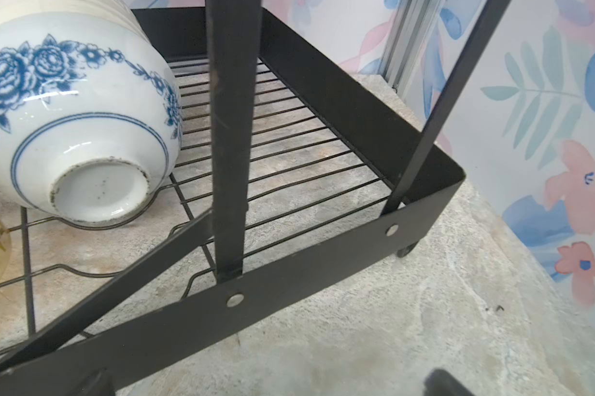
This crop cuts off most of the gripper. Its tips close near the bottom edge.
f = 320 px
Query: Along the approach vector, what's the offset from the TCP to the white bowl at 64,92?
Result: 89 mm
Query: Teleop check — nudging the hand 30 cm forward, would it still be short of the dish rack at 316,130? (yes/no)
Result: no
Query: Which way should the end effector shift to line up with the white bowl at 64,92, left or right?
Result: left
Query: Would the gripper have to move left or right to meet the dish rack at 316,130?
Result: right
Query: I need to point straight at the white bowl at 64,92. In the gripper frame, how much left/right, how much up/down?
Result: left by 89 mm; up by 64 mm
